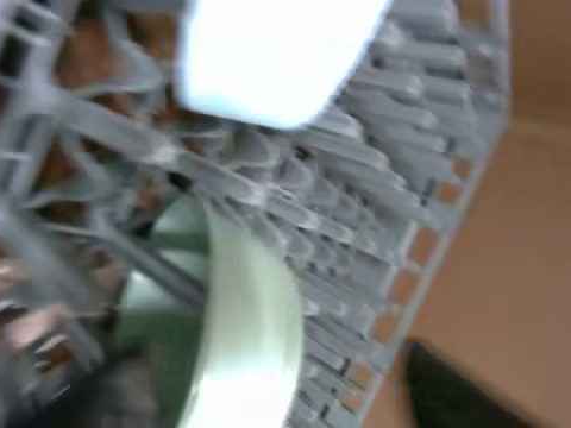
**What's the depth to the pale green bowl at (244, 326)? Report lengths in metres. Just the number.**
0.140

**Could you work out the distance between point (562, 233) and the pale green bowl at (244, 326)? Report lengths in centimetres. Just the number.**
55.1

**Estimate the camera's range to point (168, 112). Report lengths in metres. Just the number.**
0.209

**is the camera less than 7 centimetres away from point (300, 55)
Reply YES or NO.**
NO

